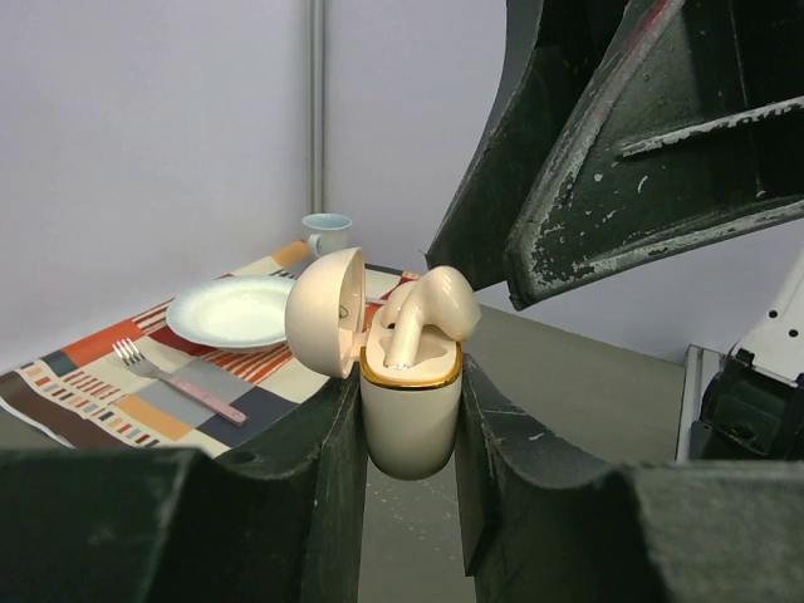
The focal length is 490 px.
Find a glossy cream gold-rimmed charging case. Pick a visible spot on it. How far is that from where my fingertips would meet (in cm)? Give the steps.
Where the fingertips would meet: at (411, 365), depth: about 14.9 cm
Glossy cream gold-rimmed charging case: at (411, 396), depth: about 9.7 cm
Forward = object depth - fingertip depth = 9.7 - 14.9 = -5.2 cm
Right of the fingertips: about 0.0 cm
Down from the fingertips: about -0.1 cm
Straight-line distance = sqrt(forward^2 + right^2 + down^2) = sqrt((-5.2)^2 + 0.0^2 + (-0.1)^2) = 5.2 cm
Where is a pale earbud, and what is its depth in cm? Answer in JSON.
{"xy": [440, 300], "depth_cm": 11.1}
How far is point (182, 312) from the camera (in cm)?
66.4
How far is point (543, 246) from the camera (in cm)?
9.4
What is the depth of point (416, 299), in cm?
11.3
